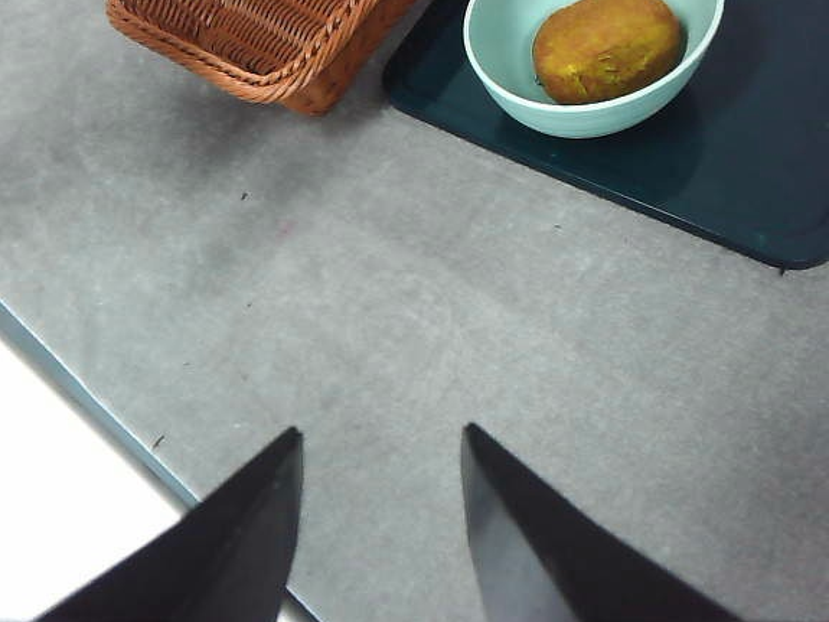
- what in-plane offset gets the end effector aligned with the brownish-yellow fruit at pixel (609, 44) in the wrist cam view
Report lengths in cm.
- The move is 11.0 cm to the right and 6.9 cm up.
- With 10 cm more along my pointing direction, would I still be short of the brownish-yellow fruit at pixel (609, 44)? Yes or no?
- yes
